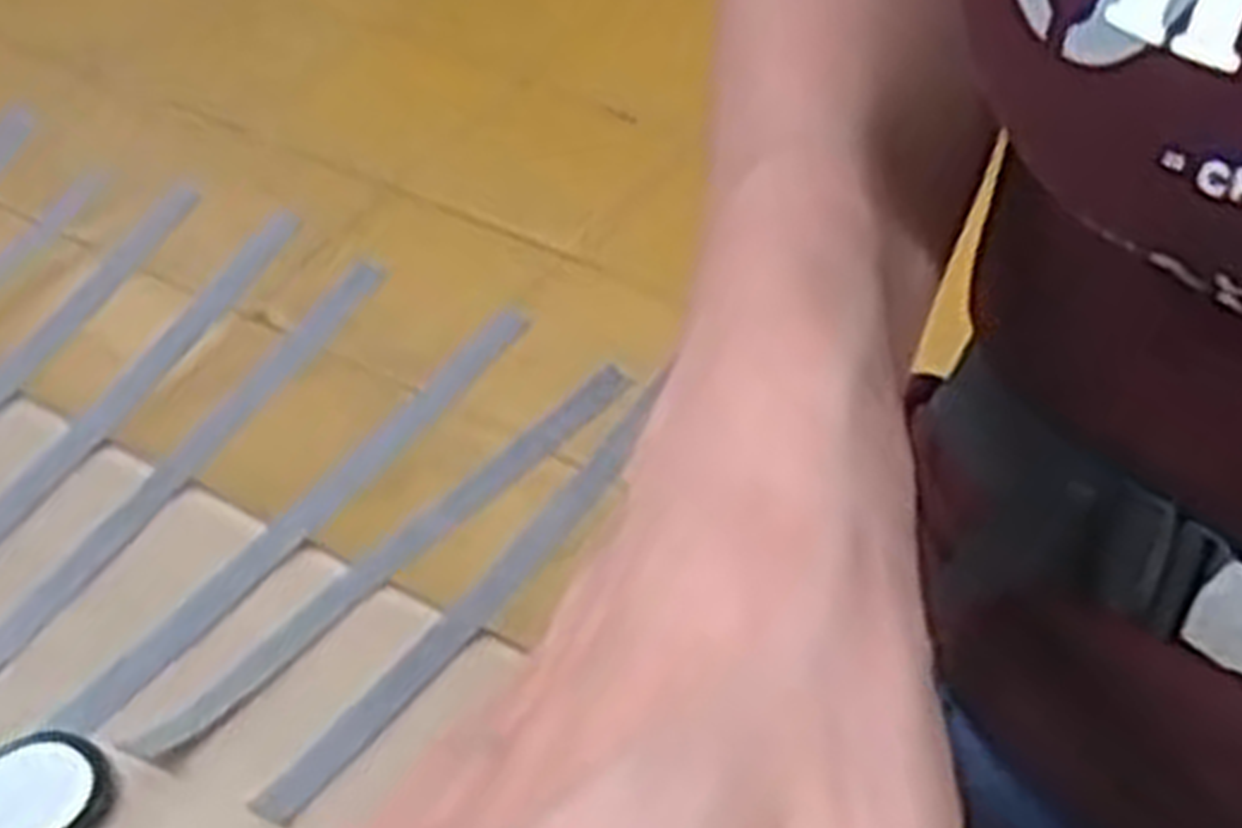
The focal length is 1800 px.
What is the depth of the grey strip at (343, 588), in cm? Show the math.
Endpoints: (138, 755), (623, 381)
Actual size ≈ 12.2 cm
Size in the image = √((623 - 138)² + (755 - 381)²) = 612 px
Distance from the camera = focal length × actual size / size in the image = 1800 × 12.2 / 612 = 35.9 cm
